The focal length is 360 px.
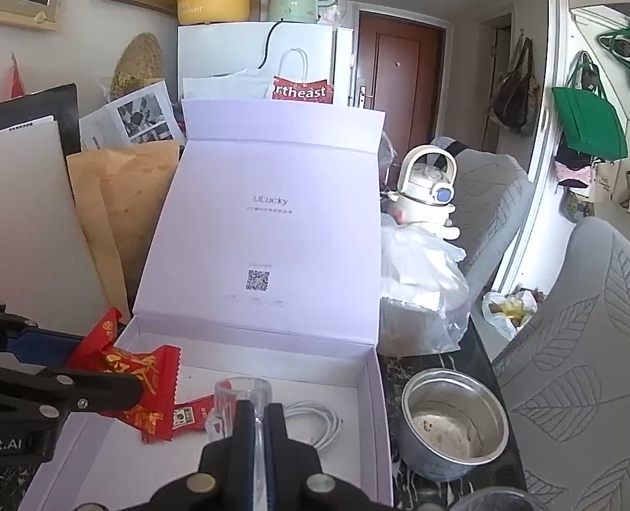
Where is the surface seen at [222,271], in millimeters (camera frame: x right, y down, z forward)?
(-85, 14, 324)

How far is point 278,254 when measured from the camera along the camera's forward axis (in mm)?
336

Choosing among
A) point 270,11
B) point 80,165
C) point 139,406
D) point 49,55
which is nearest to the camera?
point 139,406

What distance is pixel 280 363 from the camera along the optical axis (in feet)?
1.042

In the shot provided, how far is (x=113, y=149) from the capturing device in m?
0.327

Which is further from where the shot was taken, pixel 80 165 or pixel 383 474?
pixel 80 165

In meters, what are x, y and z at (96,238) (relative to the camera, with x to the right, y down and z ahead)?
(-0.226, -0.026, 0.328)

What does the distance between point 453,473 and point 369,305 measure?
0.534 ft

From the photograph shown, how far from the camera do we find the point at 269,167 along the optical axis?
387 millimetres

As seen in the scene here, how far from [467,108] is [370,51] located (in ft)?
3.981

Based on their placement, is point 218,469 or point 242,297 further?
point 242,297

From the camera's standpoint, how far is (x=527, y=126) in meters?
1.758

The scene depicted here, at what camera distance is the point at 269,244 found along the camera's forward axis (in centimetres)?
34.0

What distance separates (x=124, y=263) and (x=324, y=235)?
0.233 meters

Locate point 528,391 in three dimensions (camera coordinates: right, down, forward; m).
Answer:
(0.307, 0.170, 0.413)

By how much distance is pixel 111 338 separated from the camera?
0.154 meters

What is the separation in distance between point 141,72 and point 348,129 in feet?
1.717

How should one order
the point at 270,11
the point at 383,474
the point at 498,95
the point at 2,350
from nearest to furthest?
1. the point at 2,350
2. the point at 383,474
3. the point at 270,11
4. the point at 498,95

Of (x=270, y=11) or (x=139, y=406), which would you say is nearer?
(x=139, y=406)

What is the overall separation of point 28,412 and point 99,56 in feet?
2.941

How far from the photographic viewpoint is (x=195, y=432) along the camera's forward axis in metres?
0.256

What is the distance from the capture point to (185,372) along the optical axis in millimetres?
315

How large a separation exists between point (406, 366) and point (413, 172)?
0.943ft
